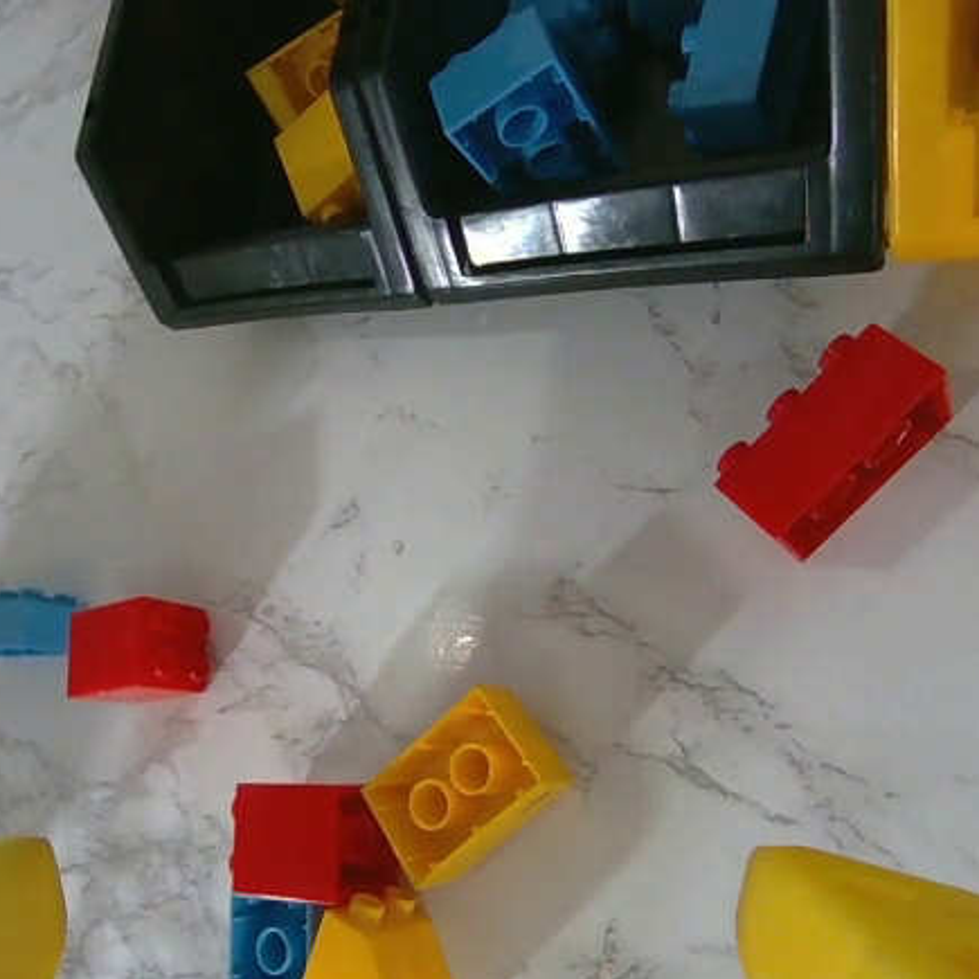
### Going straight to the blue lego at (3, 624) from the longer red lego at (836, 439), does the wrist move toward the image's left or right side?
left

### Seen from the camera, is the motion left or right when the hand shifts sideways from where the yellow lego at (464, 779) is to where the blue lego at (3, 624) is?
left

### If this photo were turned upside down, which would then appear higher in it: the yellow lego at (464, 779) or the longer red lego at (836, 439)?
the yellow lego

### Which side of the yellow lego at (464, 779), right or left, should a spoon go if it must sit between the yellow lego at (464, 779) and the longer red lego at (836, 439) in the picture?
right

